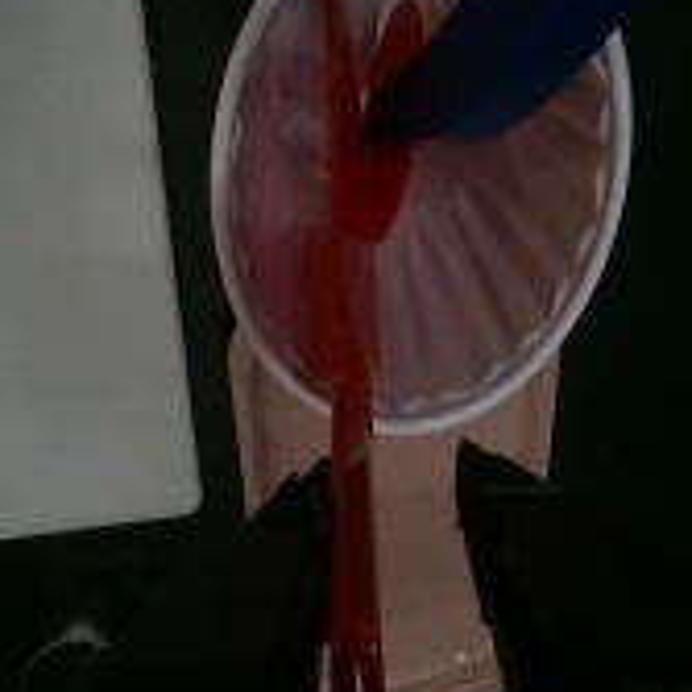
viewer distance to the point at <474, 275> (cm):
20.1
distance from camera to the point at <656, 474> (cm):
36.5
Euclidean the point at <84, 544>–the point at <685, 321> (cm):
31.5
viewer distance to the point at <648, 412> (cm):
34.6
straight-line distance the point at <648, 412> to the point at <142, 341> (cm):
26.2
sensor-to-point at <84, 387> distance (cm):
28.7
